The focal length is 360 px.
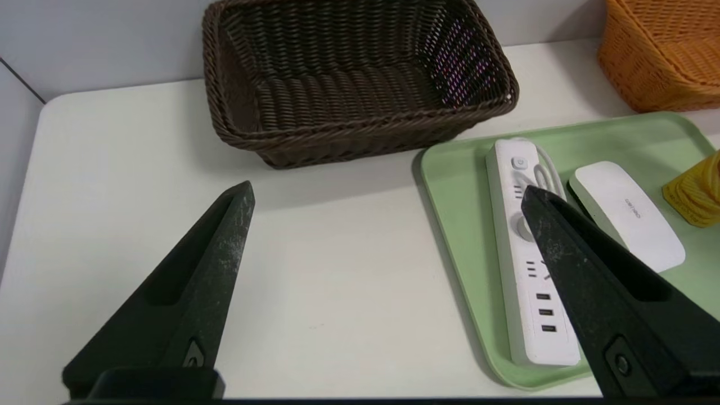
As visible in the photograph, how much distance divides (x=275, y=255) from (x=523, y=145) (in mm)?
299

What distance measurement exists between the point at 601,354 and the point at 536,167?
33.9 cm

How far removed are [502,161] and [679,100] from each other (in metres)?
0.258

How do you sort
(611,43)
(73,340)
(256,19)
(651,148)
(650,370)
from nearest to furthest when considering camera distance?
1. (650,370)
2. (73,340)
3. (256,19)
4. (651,148)
5. (611,43)

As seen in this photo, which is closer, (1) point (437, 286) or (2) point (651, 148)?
(1) point (437, 286)

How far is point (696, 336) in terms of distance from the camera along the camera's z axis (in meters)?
0.066

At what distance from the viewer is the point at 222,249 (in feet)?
0.306

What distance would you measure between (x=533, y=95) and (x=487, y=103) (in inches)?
7.78

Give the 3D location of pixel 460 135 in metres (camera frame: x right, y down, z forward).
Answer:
(0.127, -0.086, 0.453)

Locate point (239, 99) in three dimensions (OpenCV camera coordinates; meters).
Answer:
(-0.127, -0.112, 0.385)

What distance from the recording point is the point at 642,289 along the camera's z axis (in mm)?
79

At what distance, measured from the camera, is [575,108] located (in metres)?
0.490

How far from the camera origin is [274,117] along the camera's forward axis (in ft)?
1.420

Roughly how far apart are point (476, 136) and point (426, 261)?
18.2 centimetres

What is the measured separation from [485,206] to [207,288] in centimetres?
36.8

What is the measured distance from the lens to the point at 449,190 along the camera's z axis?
413 mm

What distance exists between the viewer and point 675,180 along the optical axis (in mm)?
411

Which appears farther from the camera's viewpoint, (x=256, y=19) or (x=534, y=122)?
(x=534, y=122)

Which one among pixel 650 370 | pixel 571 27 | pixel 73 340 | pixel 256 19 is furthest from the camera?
pixel 571 27

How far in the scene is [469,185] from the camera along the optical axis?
0.417m

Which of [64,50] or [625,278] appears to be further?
[64,50]

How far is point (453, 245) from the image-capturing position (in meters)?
0.380

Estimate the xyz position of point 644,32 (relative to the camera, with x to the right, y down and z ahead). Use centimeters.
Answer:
(35.3, -21.3, 44.5)
